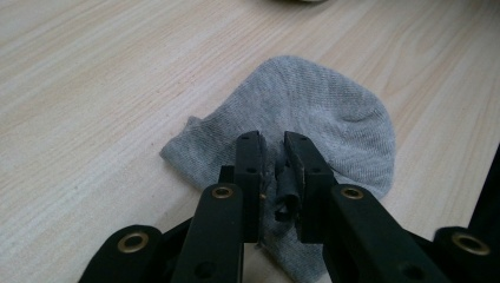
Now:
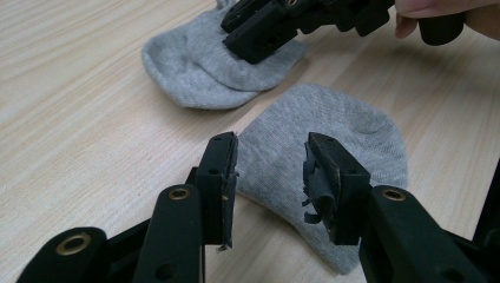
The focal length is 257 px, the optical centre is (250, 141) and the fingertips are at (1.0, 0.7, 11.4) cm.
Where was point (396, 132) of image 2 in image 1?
[386, 122]
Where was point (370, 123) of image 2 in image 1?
[356, 108]
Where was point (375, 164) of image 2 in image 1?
[355, 161]
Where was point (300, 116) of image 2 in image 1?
[270, 100]
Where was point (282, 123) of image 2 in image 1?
[250, 110]
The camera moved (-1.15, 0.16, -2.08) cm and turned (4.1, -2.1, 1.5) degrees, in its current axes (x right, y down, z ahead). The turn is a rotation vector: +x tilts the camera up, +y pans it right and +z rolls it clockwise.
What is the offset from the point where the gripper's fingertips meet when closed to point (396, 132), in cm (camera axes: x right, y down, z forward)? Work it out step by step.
In image 1: (386, 122)
Lens distortion: small
Without the rotation = (386, 122) rotated by (-4.1, 2.1, -1.5) degrees = (398, 136)
Parallax in y = 136 - 132 = 4 px, too small to triangulate
Depth: about 14.3 cm
Right of the camera = (x - centre x) * depth / focal length = (396 - 250) * 14.3 / 257 = 8.1 cm
Down from the camera = (y - centre y) * depth / focal length = (132 - 141) * 14.3 / 257 = -0.5 cm
From the fingertips = (right, down, depth) - fingertips = (8.1, -0.5, 14.3) - (1.0, 0.7, 11.4) = (7.1, -1.2, 2.9) cm
Between the fingers? no
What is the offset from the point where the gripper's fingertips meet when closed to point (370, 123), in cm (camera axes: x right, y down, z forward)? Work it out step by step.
In image 1: (356, 108)
Lens distortion: small
Without the rotation = (356, 108) rotated by (-4.1, 2.1, -1.5) degrees = (366, 123)
Parallax in x = 366 - 370 = -4 px, too small to triangulate
Depth: about 14.1 cm
Right of the camera = (x - centre x) * depth / focal length = (370 - 250) * 14.1 / 257 = 6.6 cm
Down from the camera = (y - centre y) * depth / focal length = (123 - 141) * 14.1 / 257 = -1.0 cm
From the fingertips = (right, down, depth) - fingertips = (6.6, -1.0, 14.1) - (1.0, 0.7, 11.4) = (5.6, -1.7, 2.7) cm
Between the fingers? no
